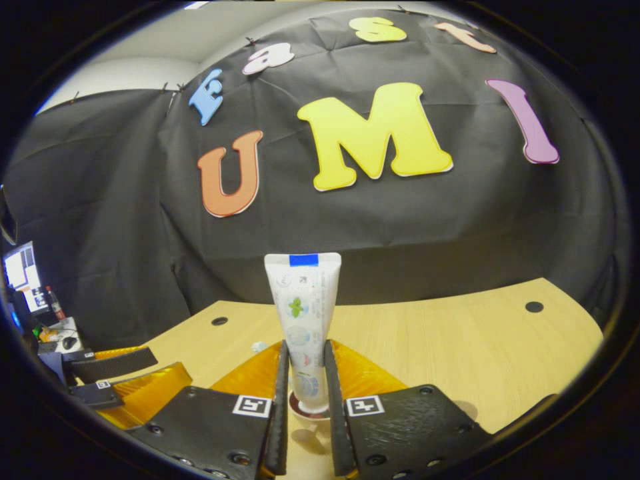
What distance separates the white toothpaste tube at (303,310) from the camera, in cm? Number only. 10.6
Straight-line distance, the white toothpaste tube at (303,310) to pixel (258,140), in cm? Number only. 70.4
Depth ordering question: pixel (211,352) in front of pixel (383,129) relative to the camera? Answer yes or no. Yes.
